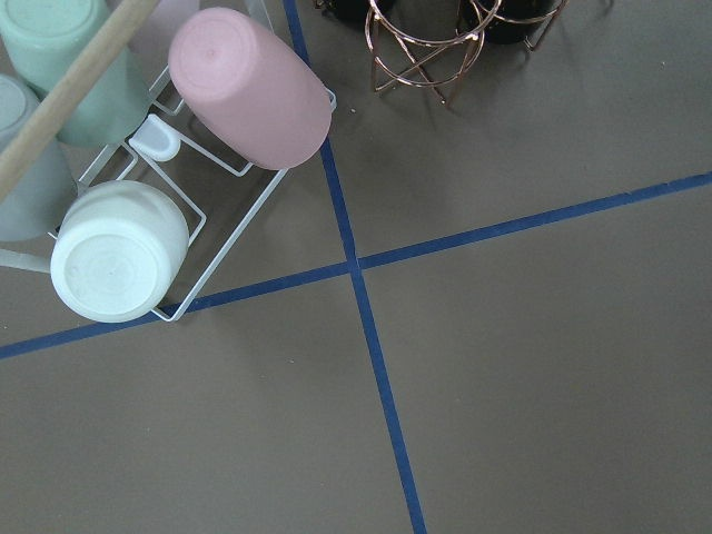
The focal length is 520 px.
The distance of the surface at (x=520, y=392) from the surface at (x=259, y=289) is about 22.6 cm.
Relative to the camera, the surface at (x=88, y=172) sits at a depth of 42.9 cm.
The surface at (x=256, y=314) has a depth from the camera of 42.2 cm.
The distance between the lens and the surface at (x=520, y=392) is 41.5 cm.
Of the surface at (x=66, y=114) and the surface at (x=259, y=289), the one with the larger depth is the surface at (x=259, y=289).
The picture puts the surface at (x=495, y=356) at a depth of 41.7 cm.
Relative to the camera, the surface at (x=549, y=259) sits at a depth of 42.3 cm.
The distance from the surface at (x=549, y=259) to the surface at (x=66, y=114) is 35.2 cm.
